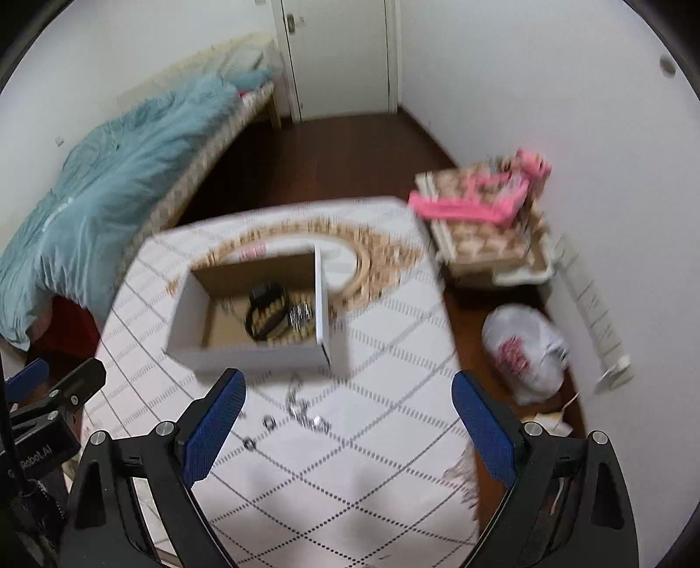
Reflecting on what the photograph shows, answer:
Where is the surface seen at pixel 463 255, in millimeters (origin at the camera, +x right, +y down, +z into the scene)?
(314, -112, 677)

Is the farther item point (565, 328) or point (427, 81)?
point (427, 81)

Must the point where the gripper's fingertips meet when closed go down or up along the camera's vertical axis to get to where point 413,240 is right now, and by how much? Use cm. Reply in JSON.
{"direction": "up", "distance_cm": 12.3}

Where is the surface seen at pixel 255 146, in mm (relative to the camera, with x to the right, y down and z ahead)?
(-700, -1148, 1738)

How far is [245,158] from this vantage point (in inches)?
63.69

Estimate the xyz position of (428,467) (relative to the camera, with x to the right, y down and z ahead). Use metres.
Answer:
(0.081, 0.170, 0.222)

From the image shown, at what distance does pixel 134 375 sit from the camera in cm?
29.6

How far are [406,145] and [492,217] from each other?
1.108 m

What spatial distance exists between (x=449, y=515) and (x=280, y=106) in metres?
2.604

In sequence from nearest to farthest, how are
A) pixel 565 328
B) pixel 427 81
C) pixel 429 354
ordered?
pixel 429 354, pixel 565 328, pixel 427 81

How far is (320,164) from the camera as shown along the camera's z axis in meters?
1.435

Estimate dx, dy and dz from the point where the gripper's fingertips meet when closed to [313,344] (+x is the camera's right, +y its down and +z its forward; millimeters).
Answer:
(-31, 6, 108)

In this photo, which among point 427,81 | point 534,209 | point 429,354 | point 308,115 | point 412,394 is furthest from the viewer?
point 308,115

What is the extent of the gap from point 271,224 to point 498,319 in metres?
0.647

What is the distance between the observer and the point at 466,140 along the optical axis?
3.435 ft

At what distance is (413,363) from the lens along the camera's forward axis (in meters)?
0.290

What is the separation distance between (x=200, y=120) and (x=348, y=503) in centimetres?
111.1

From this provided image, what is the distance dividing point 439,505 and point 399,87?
2586 mm

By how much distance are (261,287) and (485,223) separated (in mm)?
704

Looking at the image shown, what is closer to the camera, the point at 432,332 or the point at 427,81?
the point at 432,332

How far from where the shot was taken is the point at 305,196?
124.5cm

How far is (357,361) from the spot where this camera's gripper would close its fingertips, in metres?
0.171

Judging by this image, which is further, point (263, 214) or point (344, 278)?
point (263, 214)

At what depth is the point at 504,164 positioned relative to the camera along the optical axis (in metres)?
0.743

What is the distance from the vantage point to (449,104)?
1.082 metres

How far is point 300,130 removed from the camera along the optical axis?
1.841 meters

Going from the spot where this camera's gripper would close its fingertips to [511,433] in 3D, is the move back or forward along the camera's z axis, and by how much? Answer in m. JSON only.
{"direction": "back", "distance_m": 0.065}
